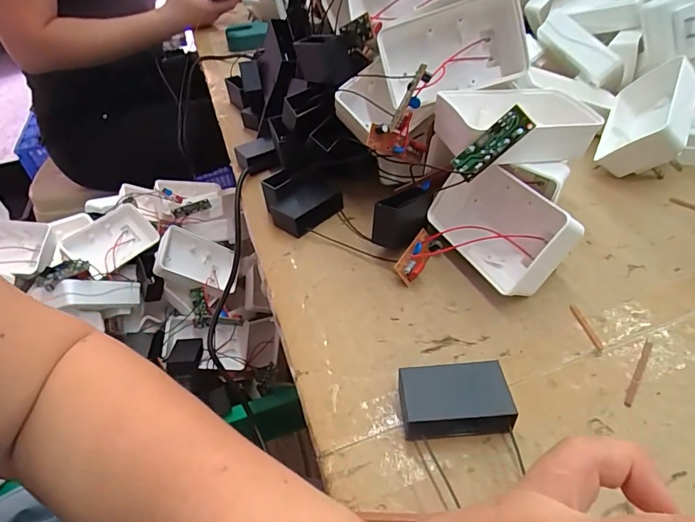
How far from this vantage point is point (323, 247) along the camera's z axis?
313 mm

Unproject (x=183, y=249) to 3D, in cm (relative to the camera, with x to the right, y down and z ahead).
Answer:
(-19.2, -1.4, 51.5)

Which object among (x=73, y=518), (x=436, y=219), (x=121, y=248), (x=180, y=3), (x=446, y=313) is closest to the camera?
(x=73, y=518)

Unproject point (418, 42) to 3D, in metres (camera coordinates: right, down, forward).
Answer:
(0.050, -0.156, 0.313)

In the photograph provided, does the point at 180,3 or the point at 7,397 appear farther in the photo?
the point at 180,3

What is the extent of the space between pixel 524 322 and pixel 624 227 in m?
0.117

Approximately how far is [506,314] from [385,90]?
0.596ft

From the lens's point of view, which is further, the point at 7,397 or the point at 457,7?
the point at 457,7

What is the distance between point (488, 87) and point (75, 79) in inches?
32.55

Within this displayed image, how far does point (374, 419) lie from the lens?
0.697ft

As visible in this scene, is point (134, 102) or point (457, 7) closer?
point (457, 7)

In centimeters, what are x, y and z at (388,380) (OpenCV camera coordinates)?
(2.1, 6.2, 22.8)

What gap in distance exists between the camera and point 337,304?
0.272 meters

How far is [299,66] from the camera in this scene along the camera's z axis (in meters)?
0.354

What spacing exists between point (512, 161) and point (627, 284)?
0.100 m

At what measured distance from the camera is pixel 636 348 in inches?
8.95

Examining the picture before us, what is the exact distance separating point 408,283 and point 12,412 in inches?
8.28

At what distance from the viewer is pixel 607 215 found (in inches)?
12.24

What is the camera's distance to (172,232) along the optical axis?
487 mm

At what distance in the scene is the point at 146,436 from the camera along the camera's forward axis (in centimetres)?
17.9

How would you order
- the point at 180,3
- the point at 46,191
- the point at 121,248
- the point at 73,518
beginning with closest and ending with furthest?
the point at 73,518
the point at 121,248
the point at 180,3
the point at 46,191

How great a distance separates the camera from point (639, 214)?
0.311m

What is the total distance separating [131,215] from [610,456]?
52.2 cm
